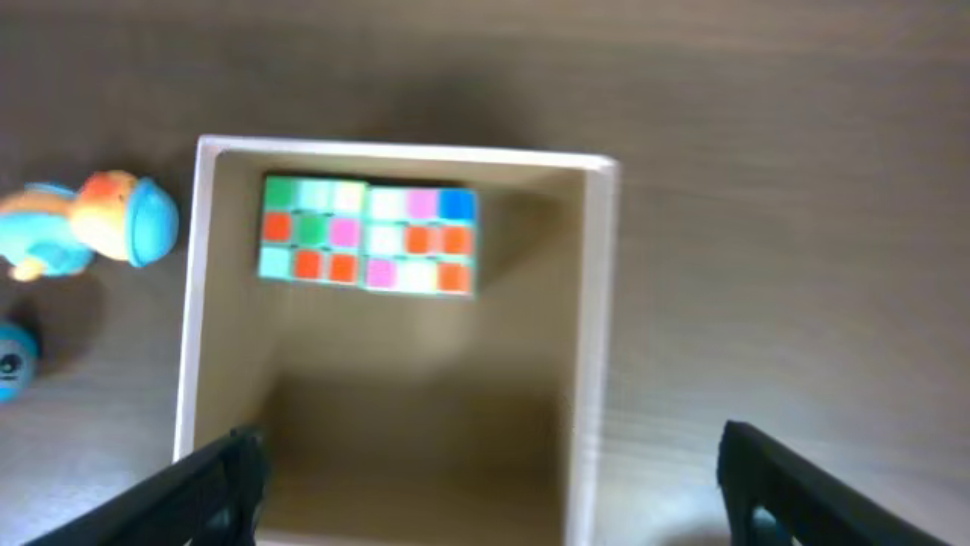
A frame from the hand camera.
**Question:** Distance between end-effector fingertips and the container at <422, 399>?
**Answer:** 231 mm

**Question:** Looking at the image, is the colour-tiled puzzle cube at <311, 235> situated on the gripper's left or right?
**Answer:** Left

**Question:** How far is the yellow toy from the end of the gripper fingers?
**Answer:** 297 mm

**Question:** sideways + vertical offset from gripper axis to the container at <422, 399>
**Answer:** Left: 39 mm, then down: 136 mm

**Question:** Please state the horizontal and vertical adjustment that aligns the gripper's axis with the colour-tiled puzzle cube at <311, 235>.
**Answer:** Left: 93 mm, then down: 22 mm

